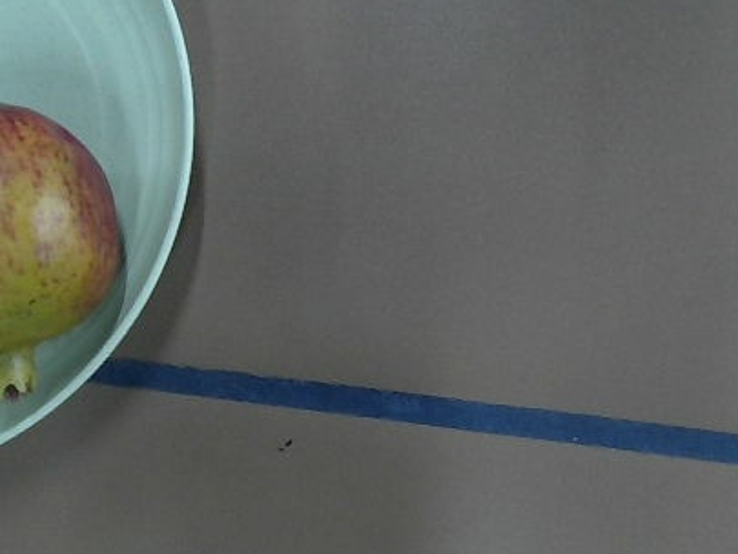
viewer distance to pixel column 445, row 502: 29 cm
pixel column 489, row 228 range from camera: 29 cm
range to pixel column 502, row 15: 29 cm
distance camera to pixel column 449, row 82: 29 cm
